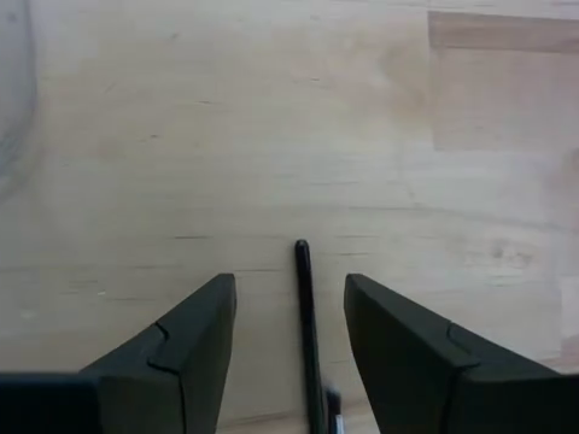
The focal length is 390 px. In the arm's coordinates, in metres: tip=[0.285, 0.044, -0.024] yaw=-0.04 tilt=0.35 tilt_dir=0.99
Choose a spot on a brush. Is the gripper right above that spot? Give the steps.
Brush: pixel (305, 316)
Spot straight below the gripper: (291, 288)
Offset right in the picture ≈ 0.004 m
Offset up in the picture ≈ -0.008 m
Picture right, in the arm's axes = (cos(yaw), sin(yaw)) = (cos(-0.04), sin(-0.04)) = (0.999, -0.040)
Picture up, in the arm's axes = (-sin(yaw), cos(yaw)) = (0.040, 0.999)
Move = offset right × picture right + offset up × picture up = 0.004 × (0.999, -0.040) + (-0.008) × (0.040, 0.999) = (0.004, -0.008) m
Target = tip + move = (0.285, 0.044) + (0.004, -0.008) = (0.289, 0.036) m
Distance to move = √(0.004² + (-0.008)²) = 0.009 m
Lined up (within 0.02 m)? 0.009 < 0.02, so yes
